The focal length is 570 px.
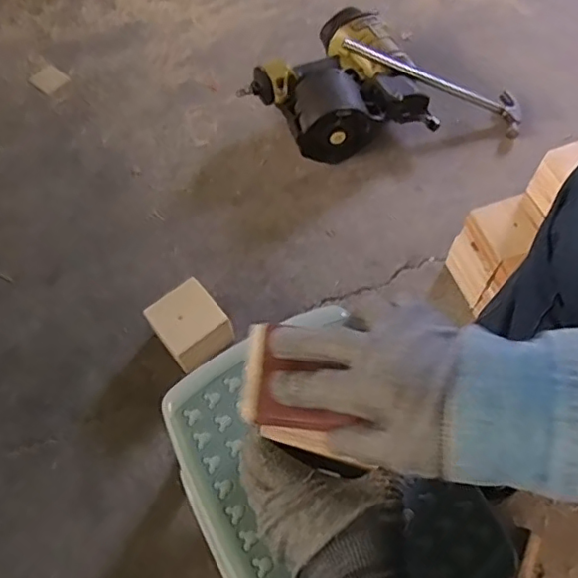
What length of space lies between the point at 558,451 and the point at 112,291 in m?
0.79

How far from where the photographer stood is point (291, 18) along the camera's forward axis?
129.8cm

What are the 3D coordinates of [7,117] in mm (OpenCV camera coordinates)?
(-579, -353, 1168)

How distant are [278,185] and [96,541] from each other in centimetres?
64.8

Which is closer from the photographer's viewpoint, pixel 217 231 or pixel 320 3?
pixel 217 231

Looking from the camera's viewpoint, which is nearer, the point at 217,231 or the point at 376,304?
the point at 376,304

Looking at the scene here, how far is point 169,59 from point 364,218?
603 millimetres

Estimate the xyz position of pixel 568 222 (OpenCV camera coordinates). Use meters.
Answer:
(0.236, -0.056, 0.479)

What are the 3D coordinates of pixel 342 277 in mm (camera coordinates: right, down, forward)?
(90, -19, 959)

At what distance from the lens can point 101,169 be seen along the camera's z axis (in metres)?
1.10

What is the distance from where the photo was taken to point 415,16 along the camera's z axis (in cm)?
127.4

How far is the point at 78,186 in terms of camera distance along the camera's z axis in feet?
3.55

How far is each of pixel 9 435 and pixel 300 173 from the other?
2.145ft

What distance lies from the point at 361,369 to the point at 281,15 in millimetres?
1168

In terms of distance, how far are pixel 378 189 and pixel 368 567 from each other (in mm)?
761

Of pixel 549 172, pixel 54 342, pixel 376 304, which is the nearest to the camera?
pixel 376 304

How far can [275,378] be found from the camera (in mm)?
404

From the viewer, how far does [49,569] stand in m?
0.78

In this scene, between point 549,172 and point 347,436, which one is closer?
point 347,436

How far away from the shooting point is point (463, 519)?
1.562 feet

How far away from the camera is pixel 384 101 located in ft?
3.40

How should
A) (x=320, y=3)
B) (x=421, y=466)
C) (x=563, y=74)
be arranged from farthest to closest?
1. (x=320, y=3)
2. (x=563, y=74)
3. (x=421, y=466)

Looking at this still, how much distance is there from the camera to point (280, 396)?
39.8 cm
